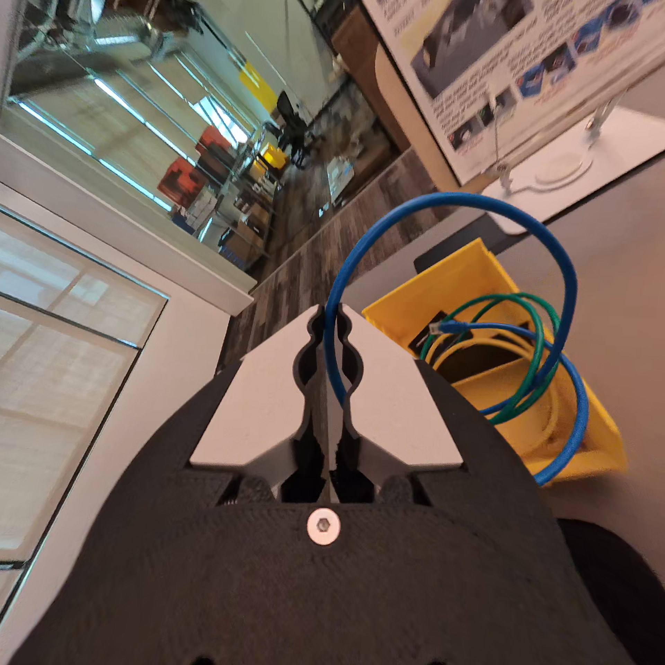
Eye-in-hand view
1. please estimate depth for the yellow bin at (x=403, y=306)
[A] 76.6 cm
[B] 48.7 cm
[B] 48.7 cm
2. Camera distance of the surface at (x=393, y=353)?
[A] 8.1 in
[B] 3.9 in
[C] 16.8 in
[B] 3.9 in
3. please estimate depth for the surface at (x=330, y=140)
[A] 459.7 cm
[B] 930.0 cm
[A] 459.7 cm
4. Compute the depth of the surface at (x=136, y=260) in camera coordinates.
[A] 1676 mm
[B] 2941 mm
[B] 2941 mm
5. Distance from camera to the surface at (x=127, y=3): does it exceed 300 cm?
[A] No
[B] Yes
[B] Yes
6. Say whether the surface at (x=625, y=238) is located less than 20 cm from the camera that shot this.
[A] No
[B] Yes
[A] No
